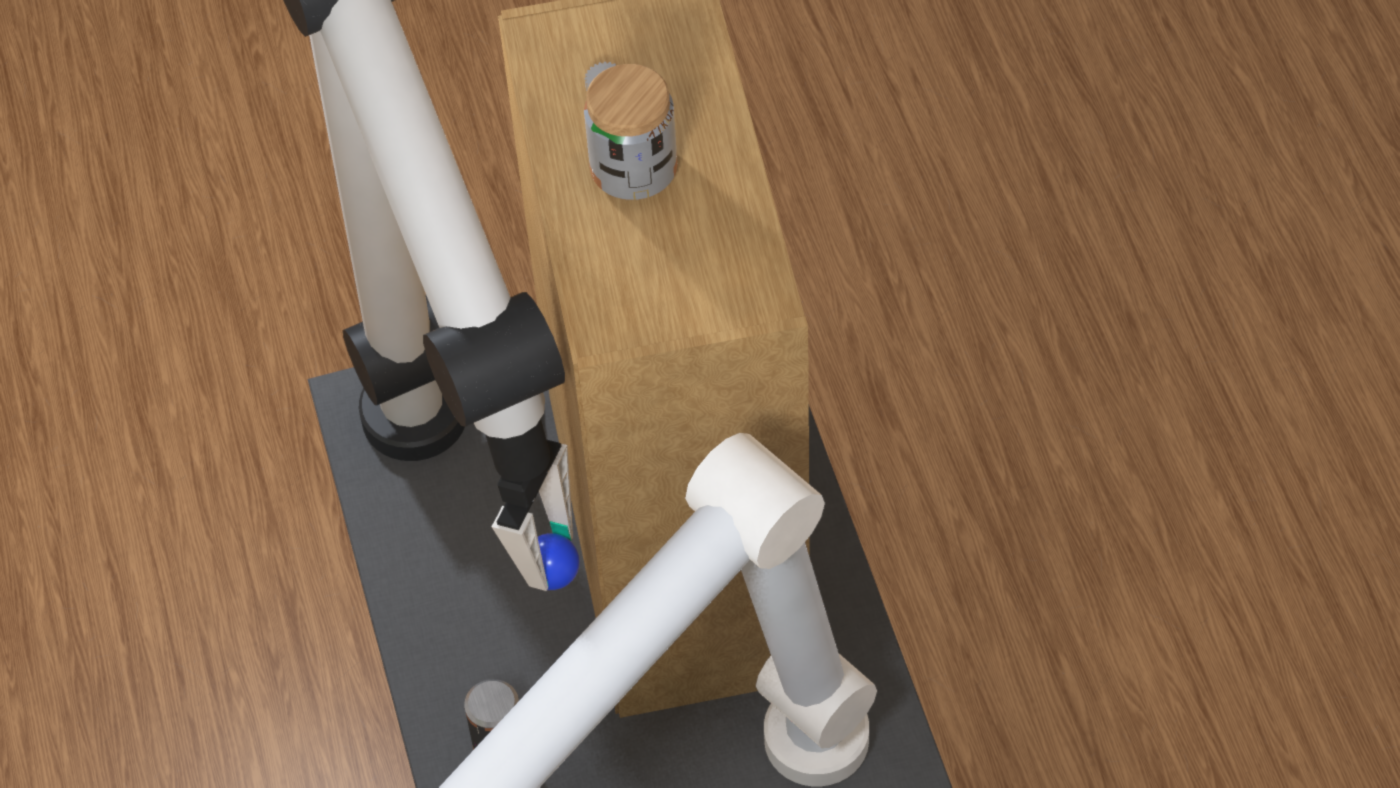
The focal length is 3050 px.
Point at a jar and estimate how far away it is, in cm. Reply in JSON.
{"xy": [630, 132], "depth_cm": 258.2}
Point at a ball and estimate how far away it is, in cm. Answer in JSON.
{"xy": [558, 560], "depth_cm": 284.9}
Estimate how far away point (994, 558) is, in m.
4.20
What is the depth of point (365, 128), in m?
2.62
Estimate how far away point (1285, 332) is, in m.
4.39
